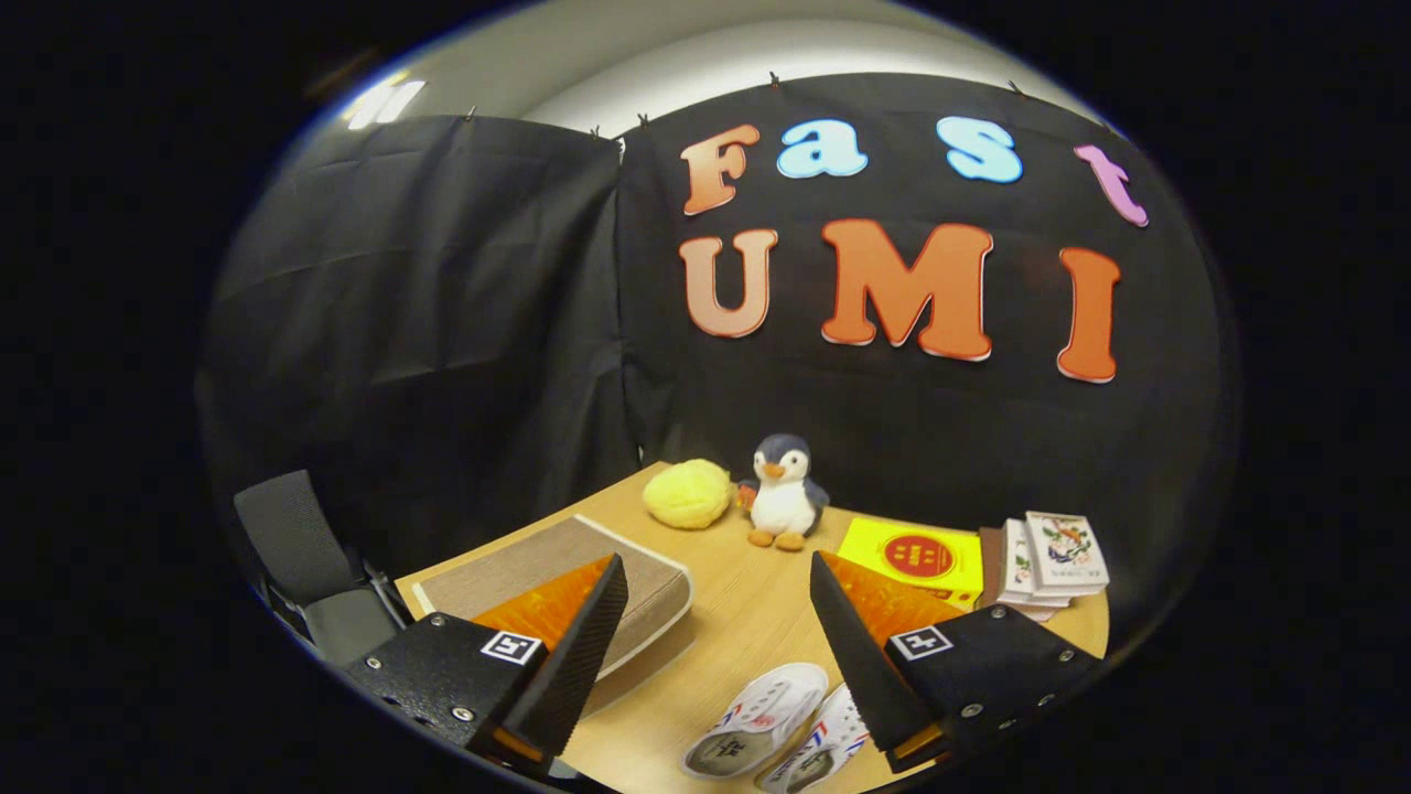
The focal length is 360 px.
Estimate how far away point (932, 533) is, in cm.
53.0
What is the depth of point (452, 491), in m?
0.814
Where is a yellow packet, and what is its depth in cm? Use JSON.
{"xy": [914, 558], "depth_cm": 47.3}
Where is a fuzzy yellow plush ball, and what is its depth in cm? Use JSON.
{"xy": [689, 492], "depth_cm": 64.1}
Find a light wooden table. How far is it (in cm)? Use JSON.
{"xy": [750, 630], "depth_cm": 40.1}
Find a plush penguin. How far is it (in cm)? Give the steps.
Position in the image: (782, 491)
Endpoints: (756, 488), (829, 498)
Size in pixels = √((829 - 756)² + (498 - 488)²) = 74 px
Real size ≈ 13.4 cm
Depth = focal length · real size / size in pixels = 360 · 13.4 / 74 = 65.2 cm
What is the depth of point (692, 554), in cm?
57.9
